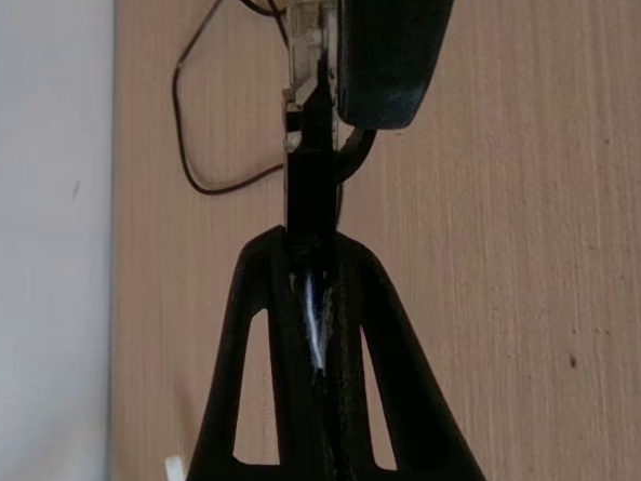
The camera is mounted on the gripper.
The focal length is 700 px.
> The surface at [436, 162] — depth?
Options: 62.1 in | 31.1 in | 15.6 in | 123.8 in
15.6 in
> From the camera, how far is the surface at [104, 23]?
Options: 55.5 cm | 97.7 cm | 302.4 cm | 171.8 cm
55.5 cm
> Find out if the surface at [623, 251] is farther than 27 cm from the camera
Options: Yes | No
Yes
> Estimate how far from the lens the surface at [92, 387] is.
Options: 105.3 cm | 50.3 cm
50.3 cm
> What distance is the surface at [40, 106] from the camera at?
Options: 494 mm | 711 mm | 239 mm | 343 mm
494 mm
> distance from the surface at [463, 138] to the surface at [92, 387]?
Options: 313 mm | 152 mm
313 mm
